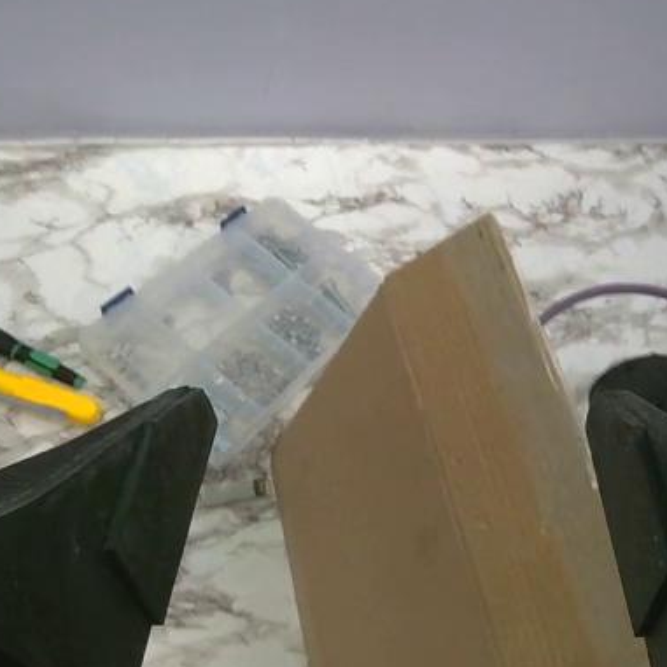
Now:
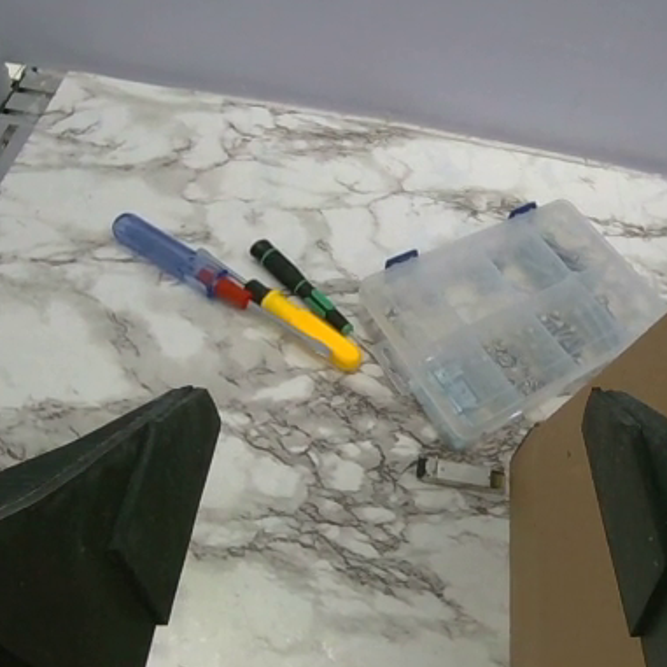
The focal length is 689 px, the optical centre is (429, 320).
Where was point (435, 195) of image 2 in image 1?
[144, 213]
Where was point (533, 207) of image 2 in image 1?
[243, 212]
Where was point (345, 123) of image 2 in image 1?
[27, 151]
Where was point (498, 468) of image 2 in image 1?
[259, 475]
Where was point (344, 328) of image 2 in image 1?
[75, 381]
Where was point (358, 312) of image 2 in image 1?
[86, 361]
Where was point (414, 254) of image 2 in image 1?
[129, 293]
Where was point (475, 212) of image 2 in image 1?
[190, 222]
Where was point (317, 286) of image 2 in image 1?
[36, 344]
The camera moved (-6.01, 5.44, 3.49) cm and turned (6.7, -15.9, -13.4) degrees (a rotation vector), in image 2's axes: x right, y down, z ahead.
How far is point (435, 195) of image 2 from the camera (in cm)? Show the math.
Same point in image 1: (144, 213)
Lens distortion: small
With the camera's turn undone = (144, 213) rotated by (-6.7, 15.9, 13.4) degrees = (371, 262)
Parallax in y = 262 - 195 = 67 px
Pixels from centre = 262 - 320 = -58 px
Depth = (focal length * move down - pixels from centre * move ahead) / parallax = (689 * 5.44 - (-58) * 3.49) / 67 = (3748.16 - (-202.42)) / 67 = 3950.58 / 67 = 59.0 cm
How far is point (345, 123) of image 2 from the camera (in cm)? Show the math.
Same point in image 1: (27, 151)
Lens distortion: small
With the camera's turn undone = (27, 151) rotated by (-6.7, 15.9, 13.4) degrees = (291, 190)
Parallax in y = 190 - 123 = 67 px
Pixels from centre = 190 - 320 = -130 px
Depth = (focal length * move down - pixels from centre * move ahead) / parallax = (689 * 5.44 - (-130) * 3.49) / 67 = (3748.16 - (-453.7)) / 67 = 4201.86 / 67 = 62.7 cm
